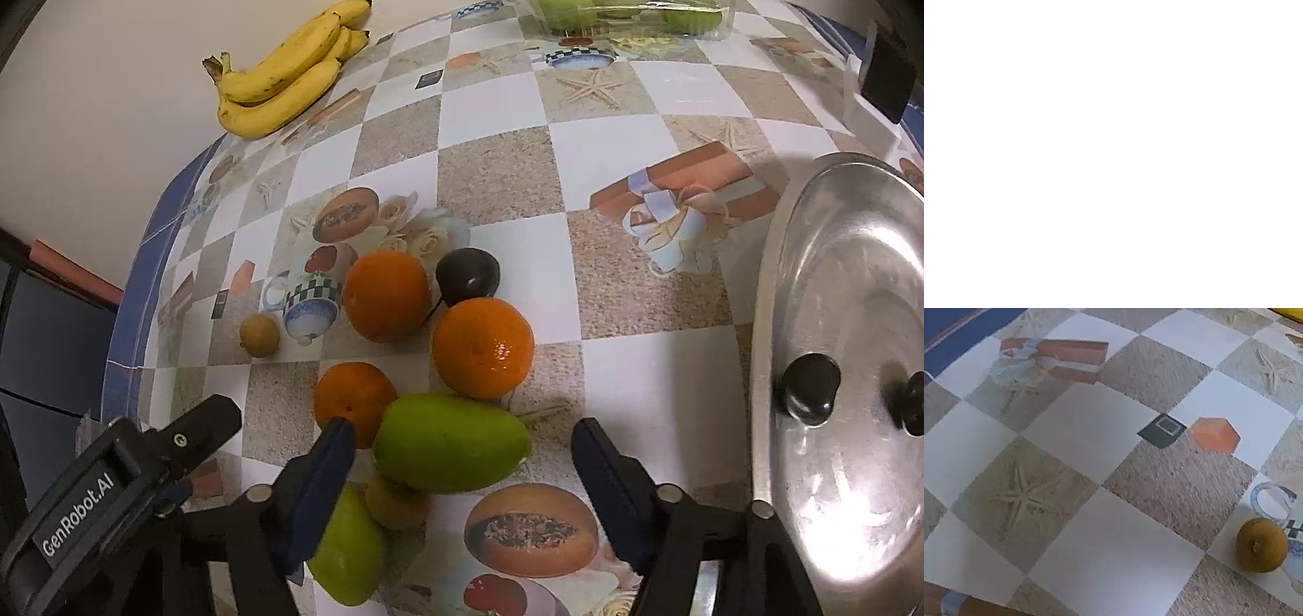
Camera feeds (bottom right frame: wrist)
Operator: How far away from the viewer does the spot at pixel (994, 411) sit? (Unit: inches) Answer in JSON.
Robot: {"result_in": 9.0}
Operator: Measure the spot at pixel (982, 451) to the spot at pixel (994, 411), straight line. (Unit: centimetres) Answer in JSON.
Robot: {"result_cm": 3.3}
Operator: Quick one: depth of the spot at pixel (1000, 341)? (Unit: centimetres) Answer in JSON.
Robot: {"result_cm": 27.7}
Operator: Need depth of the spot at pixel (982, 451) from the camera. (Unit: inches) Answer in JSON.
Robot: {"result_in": 8.2}
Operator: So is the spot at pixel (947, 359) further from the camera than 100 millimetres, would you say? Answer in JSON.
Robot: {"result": true}
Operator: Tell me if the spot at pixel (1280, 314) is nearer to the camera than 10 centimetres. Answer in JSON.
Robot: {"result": false}
